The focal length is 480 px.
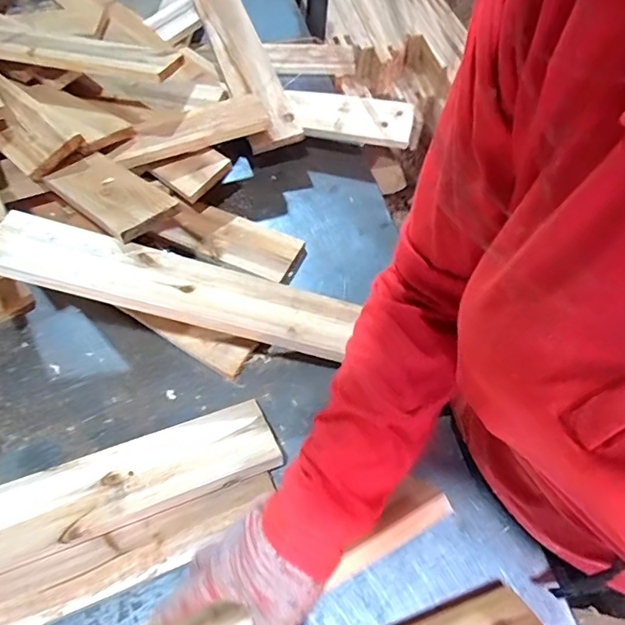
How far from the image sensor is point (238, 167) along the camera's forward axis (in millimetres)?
733

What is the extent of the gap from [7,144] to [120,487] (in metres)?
0.434

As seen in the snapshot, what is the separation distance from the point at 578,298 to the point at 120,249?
0.424 meters

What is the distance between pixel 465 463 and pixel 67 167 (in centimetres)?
56.0

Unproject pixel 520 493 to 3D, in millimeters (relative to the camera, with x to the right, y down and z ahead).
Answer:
(175, 153, 419)

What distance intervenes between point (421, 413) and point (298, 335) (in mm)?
178

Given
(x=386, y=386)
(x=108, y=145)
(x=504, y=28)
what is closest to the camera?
(x=504, y=28)

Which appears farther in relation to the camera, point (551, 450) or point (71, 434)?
point (71, 434)

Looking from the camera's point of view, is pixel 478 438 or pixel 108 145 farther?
pixel 108 145

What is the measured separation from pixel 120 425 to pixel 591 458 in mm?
444

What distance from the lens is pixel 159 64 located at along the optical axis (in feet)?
2.019

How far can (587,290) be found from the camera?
7.55 inches

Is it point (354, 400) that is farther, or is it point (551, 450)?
point (354, 400)

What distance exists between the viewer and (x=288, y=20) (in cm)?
108.5

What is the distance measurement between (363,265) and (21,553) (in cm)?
47.7

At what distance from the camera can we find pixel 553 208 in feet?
0.660

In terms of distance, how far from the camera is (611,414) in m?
0.191

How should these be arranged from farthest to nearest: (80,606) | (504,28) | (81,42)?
(81,42), (80,606), (504,28)

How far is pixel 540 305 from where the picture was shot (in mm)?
205

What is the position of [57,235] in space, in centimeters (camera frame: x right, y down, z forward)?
(-25.9, -7.8, 47.0)

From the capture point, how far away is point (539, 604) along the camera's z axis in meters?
0.445

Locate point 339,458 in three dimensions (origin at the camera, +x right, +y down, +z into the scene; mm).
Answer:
(18, 102, 339)

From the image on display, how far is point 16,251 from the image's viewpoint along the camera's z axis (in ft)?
1.449
